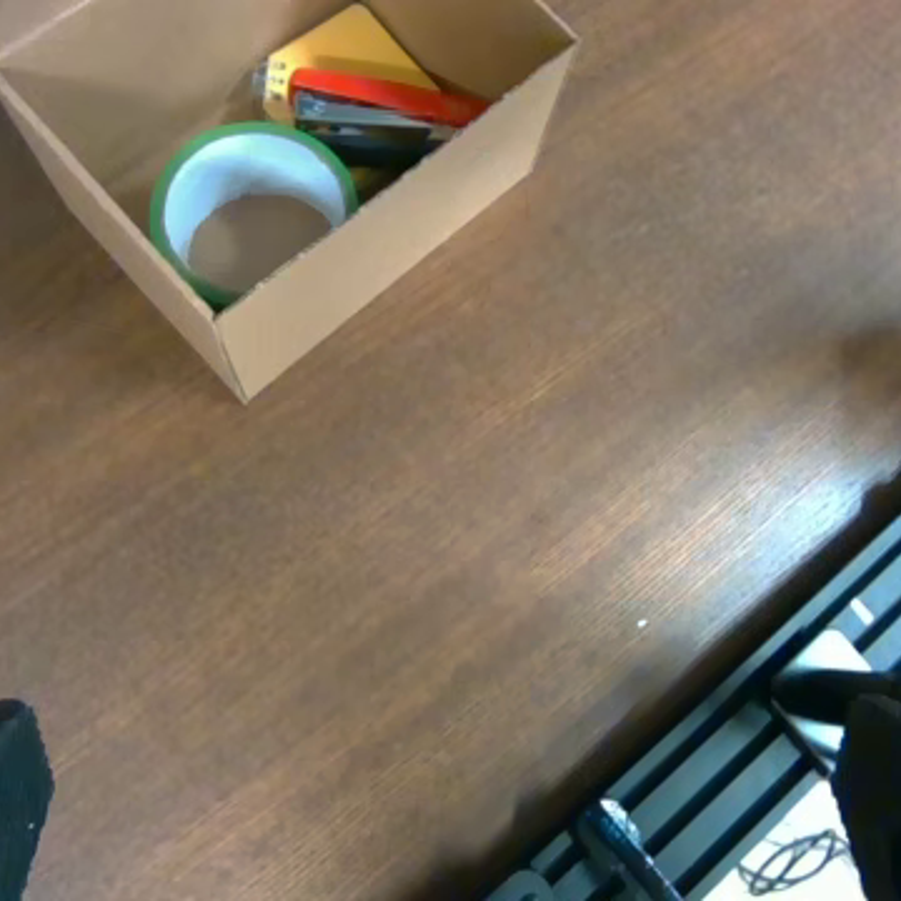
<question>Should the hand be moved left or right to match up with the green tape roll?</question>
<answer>left</answer>
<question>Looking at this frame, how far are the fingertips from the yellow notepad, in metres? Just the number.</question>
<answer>0.401</answer>
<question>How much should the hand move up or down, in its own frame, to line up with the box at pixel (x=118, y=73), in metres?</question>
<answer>up 0.066</answer>
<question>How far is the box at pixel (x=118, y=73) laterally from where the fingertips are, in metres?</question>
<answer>left 0.144</answer>
